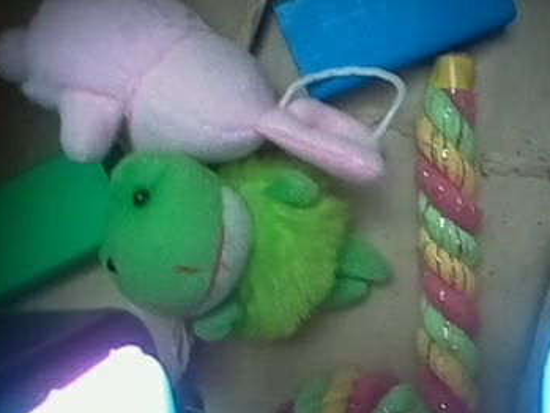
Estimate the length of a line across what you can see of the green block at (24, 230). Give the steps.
Actual size ≈ 3.3 cm
Edge pixels: (2, 185), (49, 279)
Size in pixels = √((49 - 2)² + (279 - 185)²) = 105 px
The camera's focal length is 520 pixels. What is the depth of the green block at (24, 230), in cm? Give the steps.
Distance from the camera = focal length · actual size / size in pixels = 520 · 3.3 / 105 = 16.3 cm
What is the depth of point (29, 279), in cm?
15.7
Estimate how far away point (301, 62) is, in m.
0.16
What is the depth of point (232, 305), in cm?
13.7
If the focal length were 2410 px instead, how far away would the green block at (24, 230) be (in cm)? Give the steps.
Distance from the camera = focal length · actual size / size in pixels = 2410 · 3.3 / 105 = 75.7 cm
